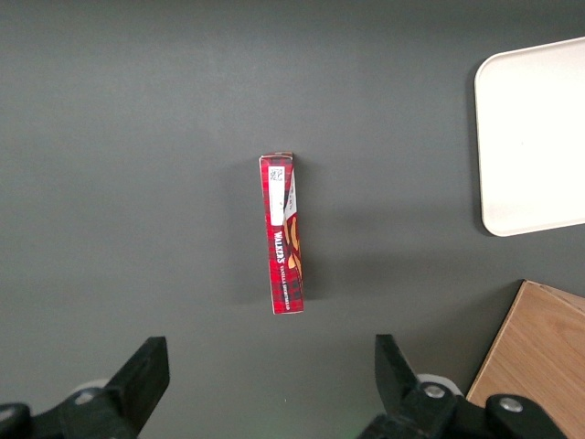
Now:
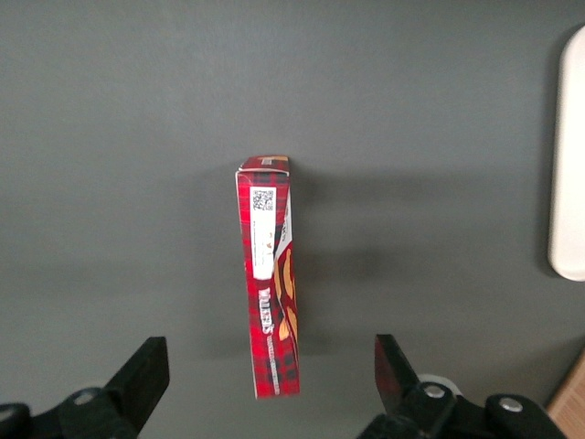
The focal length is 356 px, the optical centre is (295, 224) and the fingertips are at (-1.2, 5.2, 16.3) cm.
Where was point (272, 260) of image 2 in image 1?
[283, 213]
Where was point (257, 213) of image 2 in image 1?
[273, 183]
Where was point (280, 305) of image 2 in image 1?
[288, 246]
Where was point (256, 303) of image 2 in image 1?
[273, 242]
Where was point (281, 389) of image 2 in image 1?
[290, 305]
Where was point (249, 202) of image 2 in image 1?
[267, 176]
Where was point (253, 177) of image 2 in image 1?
[270, 161]
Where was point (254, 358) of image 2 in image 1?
[272, 282]
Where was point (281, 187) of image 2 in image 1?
[287, 166]
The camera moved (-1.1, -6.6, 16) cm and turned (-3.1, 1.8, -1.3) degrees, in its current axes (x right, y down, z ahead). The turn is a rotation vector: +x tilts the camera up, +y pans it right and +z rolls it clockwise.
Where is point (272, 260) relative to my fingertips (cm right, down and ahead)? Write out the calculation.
In image 1: (283, 213)
Lens distortion: small
With the camera's turn undone = (283, 213) rotated by (3.1, -1.8, 1.3) degrees = (272, 193)
Parallax in y = 193 - 260 = -67 px
Pixels from centre = 193 - 224 = -31 px
Depth = (focal length × move down - pixels from centre × move ahead) / parallax = (356 × (-6.6) - (-31) × 16) / (-67) = (-2349.6 - (-496)) / (-67) = -1853.6 / (-67) = 27.7 cm
Right of the camera = (x - centre x) × depth / focal length = (272 - 295) × 27.7 / 356 = -1.8 cm
Down from the camera = (y - centre y) × depth / focal length = (260 - 224) × 27.7 / 356 = 2.8 cm
Offset = (right, down, depth) - fingertips = (-1.8, 2.8, 27.7) - (-1.2, 5.2, 16.3) = (-0.6, -2.4, 11.4) cm
Would closing now pinch that exact spot? no
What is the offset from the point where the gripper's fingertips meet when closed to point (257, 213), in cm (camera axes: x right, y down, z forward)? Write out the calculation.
In image 1: (273, 183)
Lens distortion: small
With the camera's turn undone = (273, 183) rotated by (3.1, -1.8, 1.3) degrees = (263, 163)
Parallax in y = 163 - 213 = -50 px
Pixels from centre = 163 - 224 = -61 px
Depth = (focal length × move down - pixels from centre × move ahead) / parallax = (356 × (-6.6) - (-61) × 16) / (-50) = (-2349.6 - (-976)) / (-50) = -1373.6 / (-50) = 27.5 cm
Right of the camera = (x - centre x) × depth / focal length = (257 - 295) × 27.5 / 356 = -2.9 cm
Down from the camera = (y - centre y) × depth / focal length = (213 - 224) × 27.5 / 356 = -0.8 cm
Offset = (right, down, depth) - fingertips = (-2.9, -0.8, 27.5) - (-1.2, 5.2, 16.3) = (-1.7, -6.0, 11.2) cm
Would closing now pinch that exact spot? no
